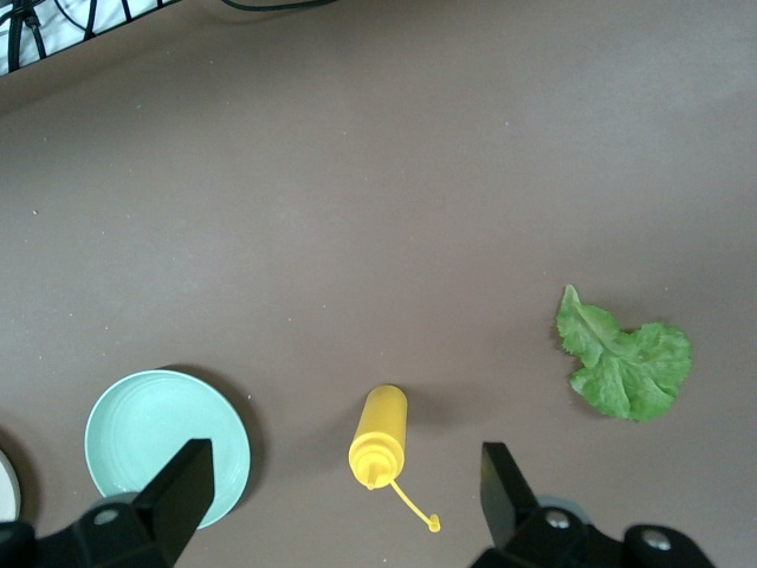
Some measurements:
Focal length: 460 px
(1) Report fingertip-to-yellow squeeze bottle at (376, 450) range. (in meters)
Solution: Around 0.226 meters, I'd say.
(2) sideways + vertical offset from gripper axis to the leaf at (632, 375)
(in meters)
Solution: Shift 0.283 meters to the right and 0.074 meters down.
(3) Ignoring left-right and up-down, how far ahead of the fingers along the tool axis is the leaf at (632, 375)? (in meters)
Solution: That'd be 0.315 meters.
